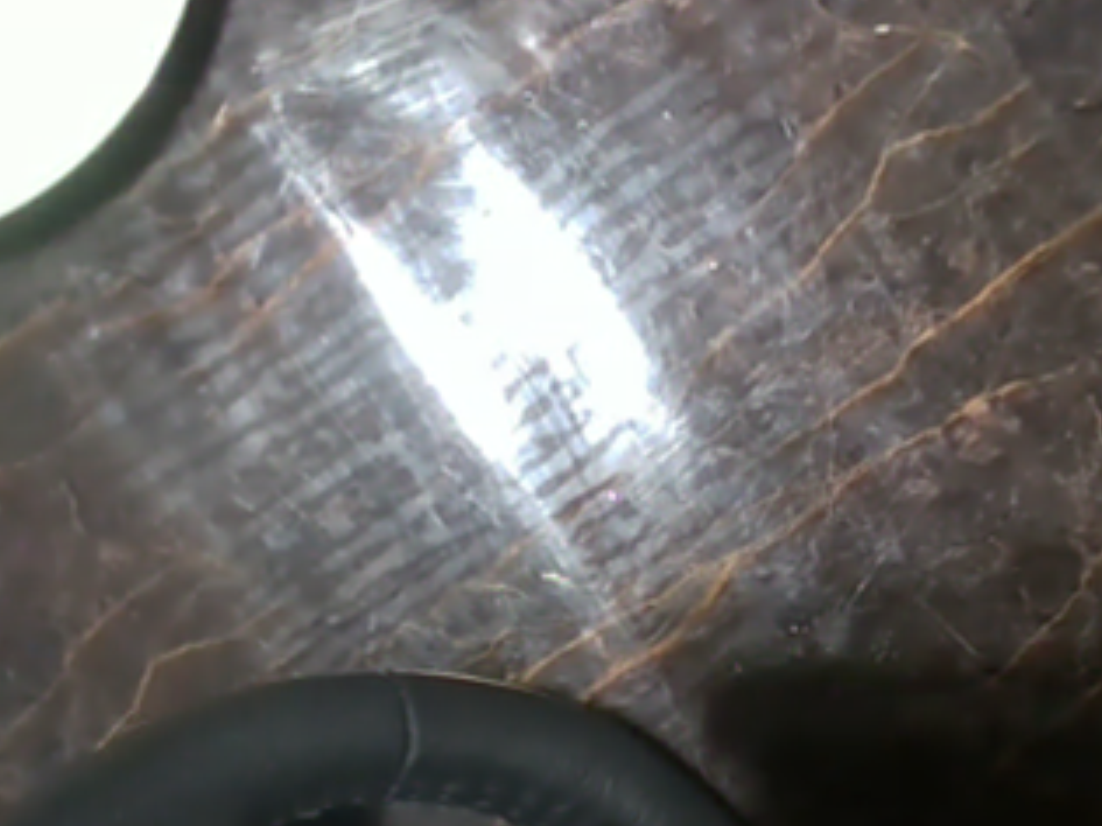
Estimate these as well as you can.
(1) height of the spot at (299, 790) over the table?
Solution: It's 6.2 inches up.
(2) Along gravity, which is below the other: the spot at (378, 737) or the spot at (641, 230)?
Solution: It's the spot at (641, 230).
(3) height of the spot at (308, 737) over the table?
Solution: Its height is 6.2 inches.
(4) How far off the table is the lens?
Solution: The camera is at 18.1 inches.
